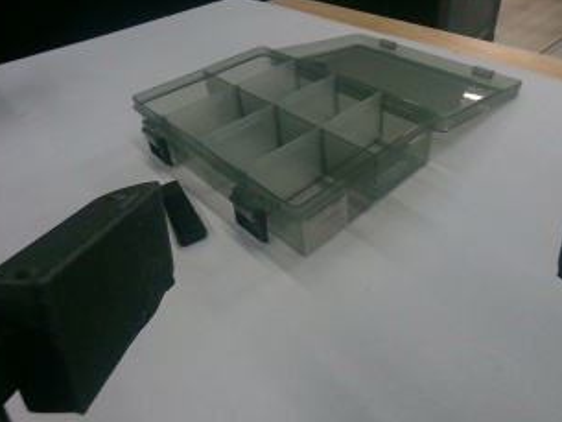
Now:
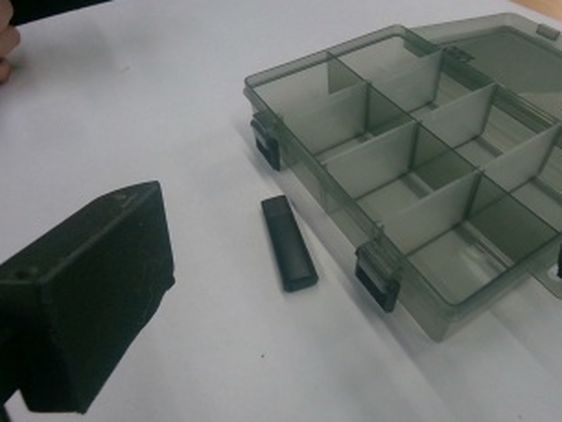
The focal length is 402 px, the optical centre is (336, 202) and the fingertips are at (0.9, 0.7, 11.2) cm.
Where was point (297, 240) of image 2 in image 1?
[188, 209]
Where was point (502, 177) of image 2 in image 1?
[346, 137]
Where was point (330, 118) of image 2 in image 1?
[211, 118]
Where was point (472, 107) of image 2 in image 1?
[321, 95]
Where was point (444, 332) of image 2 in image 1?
[303, 241]
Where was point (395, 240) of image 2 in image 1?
[257, 179]
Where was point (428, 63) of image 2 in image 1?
[285, 69]
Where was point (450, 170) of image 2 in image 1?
[300, 133]
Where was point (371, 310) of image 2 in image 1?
[252, 246]
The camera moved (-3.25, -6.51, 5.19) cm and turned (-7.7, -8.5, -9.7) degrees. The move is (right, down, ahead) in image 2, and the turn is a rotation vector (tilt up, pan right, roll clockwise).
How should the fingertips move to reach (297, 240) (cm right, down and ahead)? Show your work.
In image 1: (188, 209)
Lens distortion: small
Corrected for the turn = (188, 209) rotated by (7.7, 8.5, 9.7) degrees = (257, 136)
Parallax in y = 136 - 240 = -104 px
Pixels from centre = 136 - 202 = -66 px
Depth = (focal length · move down - pixels from centre · move ahead) / parallax = (402 · (-6.51) - (-66) · 5.19) / (-104) = (-2617.02 - (-342.54)) / (-104) = -2274.48 / (-104) = 21.9 cm
Right of the camera = (x - centre x) · depth / focal length = (297 - 336) · 21.9 / 402 = -2.1 cm
Down from the camera = (y - centre y) · depth / focal length = (240 - 202) · 21.9 / 402 = 2.1 cm
Offset = (right, down, depth) - fingertips = (-2.1, 2.1, 21.9) - (0.9, 0.7, 11.2) = (-3.0, 1.4, 10.7) cm
Between the fingers? no
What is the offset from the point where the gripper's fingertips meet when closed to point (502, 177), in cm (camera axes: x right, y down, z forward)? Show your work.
In image 1: (346, 137)
Lens distortion: small
Corrected for the turn = (346, 137) rotated by (7.7, 8.5, 9.7) degrees = (424, 86)
Parallax in y = 86 - 177 = -91 px
Pixels from centre = 86 - 202 = -116 px
Depth = (focal length · move down - pixels from centre · move ahead) / parallax = (402 · (-6.51) - (-116) · 5.19) / (-91) = (-2617.02 - (-602.04)) / (-91) = -2014.98 / (-91) = 22.1 cm
Right of the camera = (x - centre x) · depth / focal length = (502 - 336) · 22.1 / 402 = 9.1 cm
Down from the camera = (y - centre y) · depth / focal length = (177 - 202) · 22.1 / 402 = -1.4 cm
Offset = (right, down, depth) - fingertips = (9.1, -1.4, 22.1) - (0.9, 0.7, 11.2) = (8.2, -2.1, 10.9) cm
Between the fingers? no
